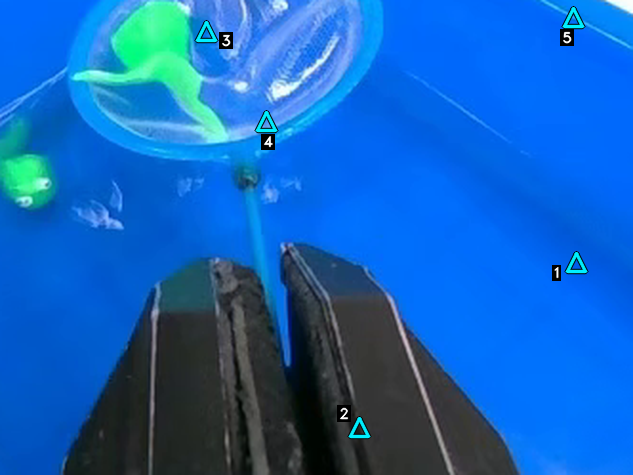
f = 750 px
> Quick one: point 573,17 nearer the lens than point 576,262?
yes
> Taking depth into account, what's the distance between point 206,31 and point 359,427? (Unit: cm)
about 13.9 centimeters
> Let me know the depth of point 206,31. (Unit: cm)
about 18.1 centimeters
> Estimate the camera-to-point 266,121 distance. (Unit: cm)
about 16.6 centimeters
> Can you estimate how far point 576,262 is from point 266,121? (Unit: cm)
about 9.8 centimeters
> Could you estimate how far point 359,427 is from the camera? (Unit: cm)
about 6.3 centimeters
